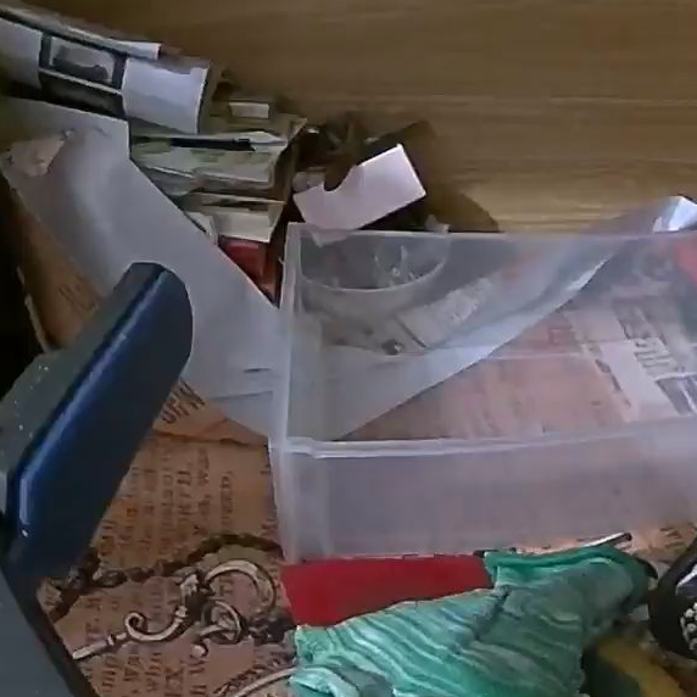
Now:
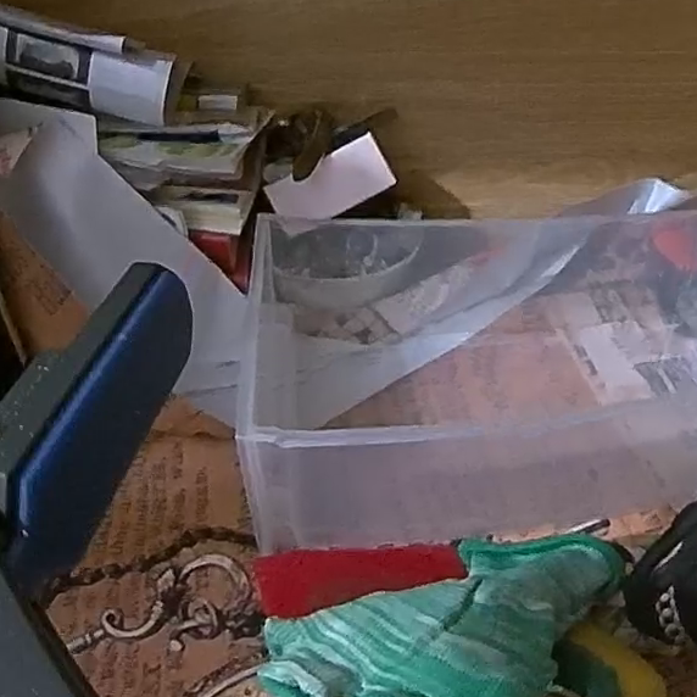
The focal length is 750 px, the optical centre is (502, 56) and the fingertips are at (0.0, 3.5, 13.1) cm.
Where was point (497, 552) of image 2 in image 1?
[522, 564]
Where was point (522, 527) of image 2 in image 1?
[545, 539]
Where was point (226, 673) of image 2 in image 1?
[248, 678]
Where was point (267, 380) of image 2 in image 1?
[299, 390]
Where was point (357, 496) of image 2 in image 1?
[387, 506]
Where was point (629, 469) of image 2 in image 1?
[651, 485]
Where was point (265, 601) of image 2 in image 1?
[293, 608]
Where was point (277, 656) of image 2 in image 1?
[307, 662]
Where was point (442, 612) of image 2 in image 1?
[472, 621]
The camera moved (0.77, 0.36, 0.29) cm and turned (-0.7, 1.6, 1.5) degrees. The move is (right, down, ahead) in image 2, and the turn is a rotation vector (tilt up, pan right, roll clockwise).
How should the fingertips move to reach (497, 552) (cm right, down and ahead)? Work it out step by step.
Same point in image 1: (522, 564)
Lens distortion: too large to triangulate
Depth ≈ 21.4 cm
Right of the camera ≈ -0.1 cm
Down from the camera ≈ 16.9 cm
Offset = (right, down, depth) − fingertips = (-0.1, 16.9, 21.4) − (0.0, 3.5, 13.1) = (-0.1, 13.4, 8.3) cm
If I closed now, would that point be between the fingertips? no
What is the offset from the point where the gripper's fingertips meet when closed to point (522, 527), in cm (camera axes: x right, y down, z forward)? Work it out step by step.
Same point in image 1: (545, 539)
Lens distortion: too large to triangulate
Depth ≈ 26.7 cm
Right of the camera ≈ 0.8 cm
Down from the camera ≈ 19.6 cm
Offset = (right, down, depth) − fingertips = (0.8, 19.6, 26.7) − (0.0, 3.5, 13.1) = (0.8, 16.1, 13.6) cm
If I closed now, would that point be between the fingertips? no
